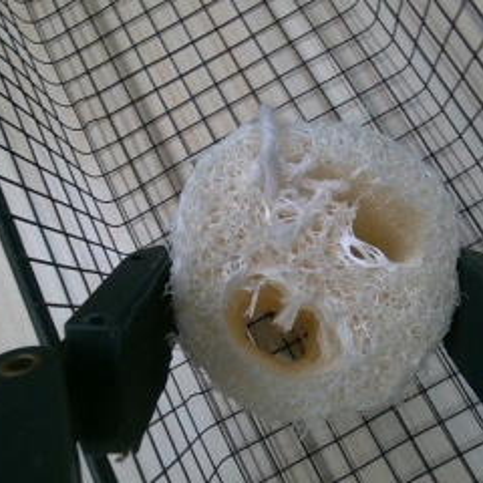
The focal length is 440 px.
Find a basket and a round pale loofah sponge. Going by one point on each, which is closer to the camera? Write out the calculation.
Basket: at (97, 85), depth ≈ 20.8 cm
Round pale loofah sponge: at (312, 236), depth ≈ 7.2 cm
Comparison: 7.2 < 20.8
Answer: round pale loofah sponge
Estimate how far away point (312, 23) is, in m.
0.200
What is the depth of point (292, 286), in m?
0.072
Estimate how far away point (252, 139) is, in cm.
7.2
